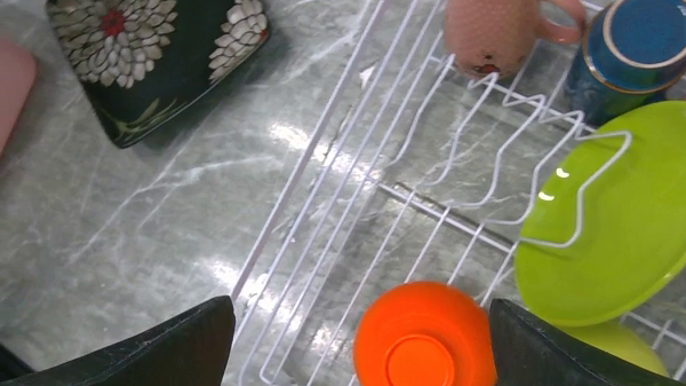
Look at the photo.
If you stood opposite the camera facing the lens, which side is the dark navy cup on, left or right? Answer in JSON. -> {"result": "left"}
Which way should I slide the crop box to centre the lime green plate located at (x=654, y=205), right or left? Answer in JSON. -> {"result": "right"}
